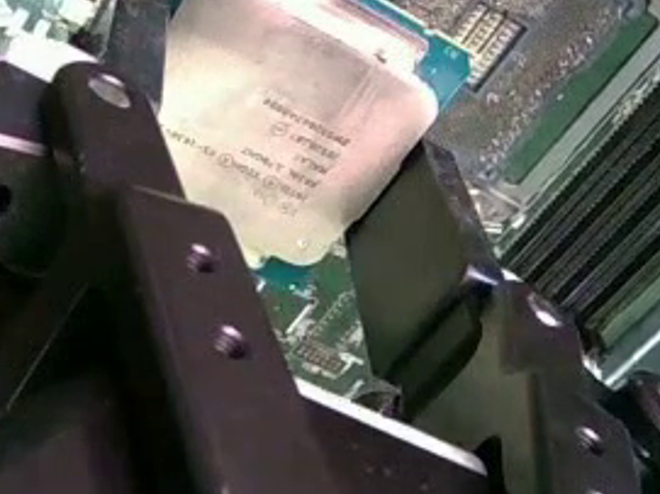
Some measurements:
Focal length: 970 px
Which of point (152, 242) and point (646, 283) is at the front, depth-wise? Point (152, 242), by the look of it.
Note to self: check how much farther point (320, 327) is from the camera than point (169, 439). Something like 20.9 cm.
Give the depth of point (320, 45) relative to the camera. Roughly 14.3 cm from the viewpoint.
